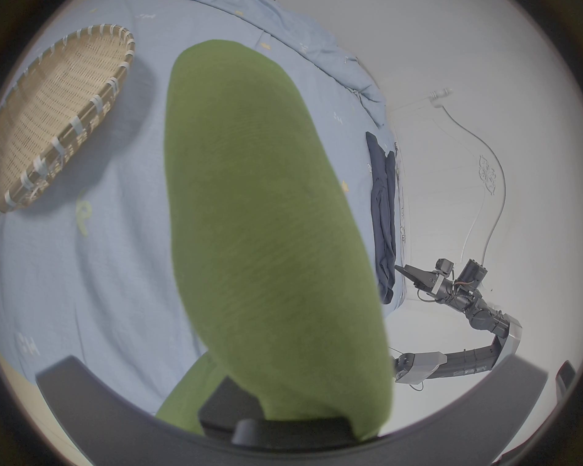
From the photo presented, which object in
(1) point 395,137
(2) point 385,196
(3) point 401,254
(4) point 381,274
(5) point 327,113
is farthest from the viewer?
(1) point 395,137

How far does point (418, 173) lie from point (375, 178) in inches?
21.35

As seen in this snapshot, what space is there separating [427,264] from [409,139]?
82.7cm

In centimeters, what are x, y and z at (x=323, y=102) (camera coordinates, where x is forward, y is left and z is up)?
(38.7, -9.6, 38.7)

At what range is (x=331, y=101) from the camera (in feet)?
1.373

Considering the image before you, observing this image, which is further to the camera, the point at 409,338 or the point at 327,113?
the point at 409,338

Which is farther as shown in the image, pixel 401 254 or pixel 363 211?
pixel 401 254

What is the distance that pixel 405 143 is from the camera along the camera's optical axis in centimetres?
85.4

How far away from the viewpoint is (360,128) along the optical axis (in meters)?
0.545

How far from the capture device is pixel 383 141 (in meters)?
0.749

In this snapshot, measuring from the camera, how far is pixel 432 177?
0.715 meters

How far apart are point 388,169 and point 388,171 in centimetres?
1.2

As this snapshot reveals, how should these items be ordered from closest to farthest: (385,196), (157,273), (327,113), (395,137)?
(157,273) → (327,113) → (385,196) → (395,137)

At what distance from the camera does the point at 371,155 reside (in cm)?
56.2

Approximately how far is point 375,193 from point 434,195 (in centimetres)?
54.4

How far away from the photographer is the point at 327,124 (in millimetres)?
386

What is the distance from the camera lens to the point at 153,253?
14.4 cm

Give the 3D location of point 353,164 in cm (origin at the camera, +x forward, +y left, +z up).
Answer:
(45.7, -19.4, 21.7)

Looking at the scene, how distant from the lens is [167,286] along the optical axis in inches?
5.91

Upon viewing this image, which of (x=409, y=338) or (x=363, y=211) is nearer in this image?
(x=363, y=211)

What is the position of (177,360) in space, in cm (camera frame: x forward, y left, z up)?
(13.9, 14.6, -16.4)

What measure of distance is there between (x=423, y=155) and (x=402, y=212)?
0.415 meters

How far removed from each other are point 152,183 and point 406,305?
1.104 m
